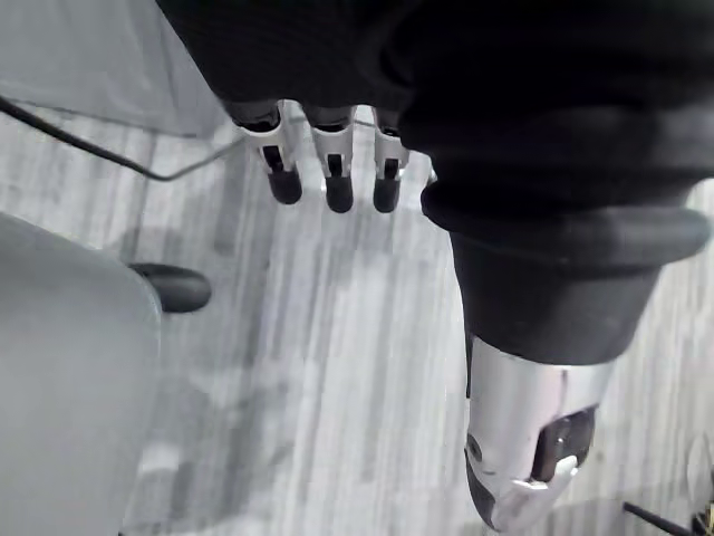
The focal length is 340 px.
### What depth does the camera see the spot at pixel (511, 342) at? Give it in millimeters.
approx. 72 mm

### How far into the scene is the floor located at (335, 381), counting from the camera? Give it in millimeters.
approx. 669 mm

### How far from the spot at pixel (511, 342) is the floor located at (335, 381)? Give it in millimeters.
approx. 635 mm

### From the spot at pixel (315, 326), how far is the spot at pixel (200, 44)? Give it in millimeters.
approx. 598 mm

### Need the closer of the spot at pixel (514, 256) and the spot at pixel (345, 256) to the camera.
the spot at pixel (514, 256)

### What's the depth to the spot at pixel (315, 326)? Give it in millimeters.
approx. 647 mm

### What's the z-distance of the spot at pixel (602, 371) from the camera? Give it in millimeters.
approx. 70 mm

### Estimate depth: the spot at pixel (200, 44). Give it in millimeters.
approx. 71 mm

